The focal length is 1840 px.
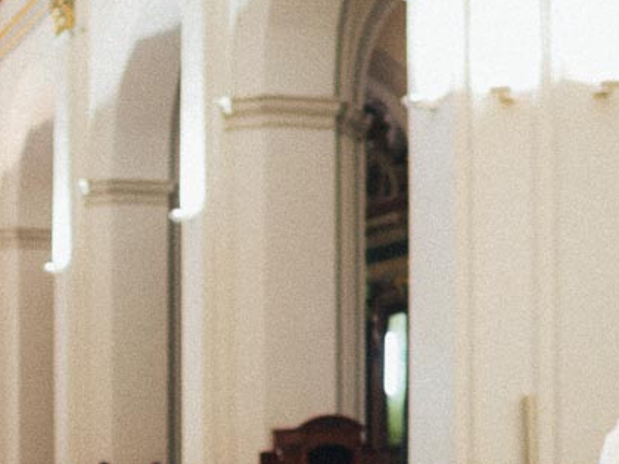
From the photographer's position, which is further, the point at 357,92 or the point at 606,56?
the point at 357,92

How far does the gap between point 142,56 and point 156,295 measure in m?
2.80

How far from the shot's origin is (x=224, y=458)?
16.0 meters

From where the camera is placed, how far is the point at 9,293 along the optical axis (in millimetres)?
25765

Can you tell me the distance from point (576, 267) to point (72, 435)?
10760 mm

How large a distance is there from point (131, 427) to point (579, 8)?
34.9ft

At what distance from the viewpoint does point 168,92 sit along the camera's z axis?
20.8 m

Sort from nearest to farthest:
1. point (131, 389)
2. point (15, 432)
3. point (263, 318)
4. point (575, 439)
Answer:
point (575, 439) < point (263, 318) < point (131, 389) < point (15, 432)

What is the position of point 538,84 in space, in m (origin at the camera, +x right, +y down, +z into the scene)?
(1.42, -0.91, 11.44)

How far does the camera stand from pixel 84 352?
21234 mm

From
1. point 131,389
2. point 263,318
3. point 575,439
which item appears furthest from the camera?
point 131,389

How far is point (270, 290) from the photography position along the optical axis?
15.8 meters

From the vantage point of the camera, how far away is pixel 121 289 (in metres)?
20.9

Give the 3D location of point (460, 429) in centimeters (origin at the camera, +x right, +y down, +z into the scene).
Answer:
(95, 124, 1152)

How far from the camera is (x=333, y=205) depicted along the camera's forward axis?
52.9 ft

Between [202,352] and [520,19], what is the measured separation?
570 centimetres

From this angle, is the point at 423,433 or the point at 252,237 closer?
the point at 423,433

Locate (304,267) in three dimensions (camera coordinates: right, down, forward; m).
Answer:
(-0.04, 0.31, 15.94)

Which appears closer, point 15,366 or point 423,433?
point 423,433

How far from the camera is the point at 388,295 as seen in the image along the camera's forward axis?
24230 millimetres

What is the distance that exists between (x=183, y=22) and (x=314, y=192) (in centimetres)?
234

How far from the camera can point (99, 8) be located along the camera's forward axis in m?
21.0

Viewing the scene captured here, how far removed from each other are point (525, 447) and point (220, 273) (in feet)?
17.6
